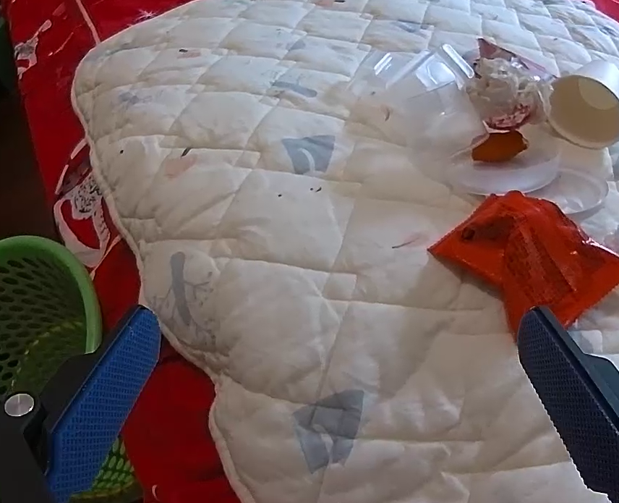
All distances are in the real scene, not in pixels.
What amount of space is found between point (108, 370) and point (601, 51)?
0.644 meters

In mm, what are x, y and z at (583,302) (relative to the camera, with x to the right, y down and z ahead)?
(152, 34, 216)

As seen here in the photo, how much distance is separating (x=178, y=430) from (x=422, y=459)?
159 millimetres

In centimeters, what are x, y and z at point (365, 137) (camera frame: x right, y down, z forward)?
(4.5, -9.1, 34.6)

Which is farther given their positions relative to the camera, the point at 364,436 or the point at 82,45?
the point at 82,45

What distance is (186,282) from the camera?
27.4 centimetres

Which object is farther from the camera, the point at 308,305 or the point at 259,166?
the point at 259,166

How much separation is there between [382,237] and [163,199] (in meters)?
0.159

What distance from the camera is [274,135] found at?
1.102 ft

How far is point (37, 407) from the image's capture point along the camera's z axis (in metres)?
0.069

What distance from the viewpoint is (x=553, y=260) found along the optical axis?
22.6 centimetres

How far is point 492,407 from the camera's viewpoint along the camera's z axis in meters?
0.210

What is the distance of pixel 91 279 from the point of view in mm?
373

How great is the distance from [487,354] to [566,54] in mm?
425

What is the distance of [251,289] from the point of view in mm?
260

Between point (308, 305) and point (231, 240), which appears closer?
point (308, 305)

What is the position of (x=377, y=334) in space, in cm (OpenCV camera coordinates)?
(3.6, 4.6, 24.1)

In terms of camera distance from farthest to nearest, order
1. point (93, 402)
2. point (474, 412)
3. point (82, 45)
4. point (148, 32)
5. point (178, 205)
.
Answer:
point (82, 45) > point (148, 32) > point (178, 205) > point (474, 412) > point (93, 402)

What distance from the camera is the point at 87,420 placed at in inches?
3.03

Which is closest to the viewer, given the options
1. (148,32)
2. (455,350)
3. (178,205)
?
(455,350)

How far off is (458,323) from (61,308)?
0.449 metres

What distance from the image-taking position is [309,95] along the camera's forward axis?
378 mm

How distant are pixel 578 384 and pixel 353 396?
162 millimetres
